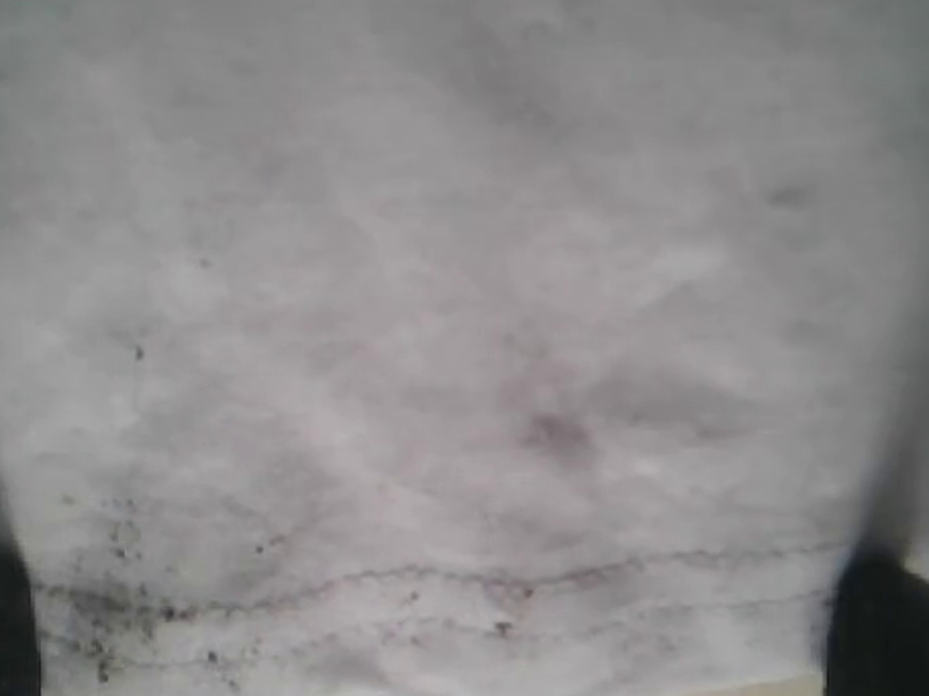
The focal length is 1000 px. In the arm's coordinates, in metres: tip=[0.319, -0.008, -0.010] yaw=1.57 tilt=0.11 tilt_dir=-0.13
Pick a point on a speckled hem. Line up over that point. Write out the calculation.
Speckled hem: pixel (435, 597)
Where the gripper would land: (443, 618)
Offset right in the image ≈ -0.001 m
Offset up in the image ≈ 0.003 m
Image right, in the arm's axes = (cos(yaw), sin(yaw)) = (cos(1.57), sin(1.57)) = (0.001, 1.000)
Image up, in the arm's axes = (-sin(yaw), cos(yaw)) = (-1.000, 0.001)
Move = offset right · image right + offset up · image up = -0.001 · (0.001, 1.000) + 0.003 · (-1.000, 0.001) = (-0.003, -0.001) m
Target = tip + move = (0.319, -0.008) + (-0.003, -0.001) = (0.316, -0.009) m
Length of the move = √((-0.003)² + (-0.001)²) = 0.003 m
Lined up already (within 0.02 m)? 0.003 < 0.02, so yes
